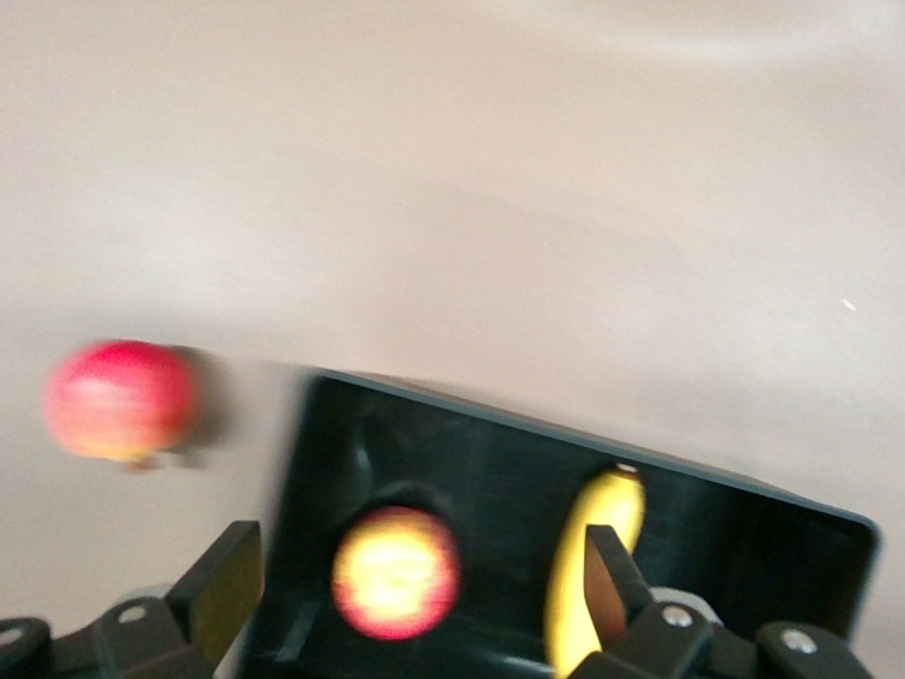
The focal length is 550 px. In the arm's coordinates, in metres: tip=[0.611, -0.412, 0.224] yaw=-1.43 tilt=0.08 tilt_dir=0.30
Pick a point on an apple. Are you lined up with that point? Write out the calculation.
Apple: pixel (396, 572)
Going straight down, the gripper lands at: (447, 431)
Gap right in the picture ≈ -0.030 m
Gap up in the picture ≈ -0.075 m
Picture right, in the arm's axes = (cos(yaw), sin(yaw)) = (cos(-1.43), sin(-1.43)) = (0.140, -0.990)
Picture up, in the arm's axes = (-sin(yaw), cos(yaw)) = (0.990, 0.140)
Move = gap right * picture right + gap up * picture up = -0.030 * (0.140, -0.990) + (-0.075) * (0.990, 0.140) = (-0.078, 0.019) m
Target = tip + move = (0.611, -0.412) + (-0.078, 0.019) = (0.533, -0.393) m
Distance to move = sqrt((-0.078)^2 + 0.019^2) = 0.080 m
Lined up (within 0.02 m)? 0.080 >= 0.02, so no
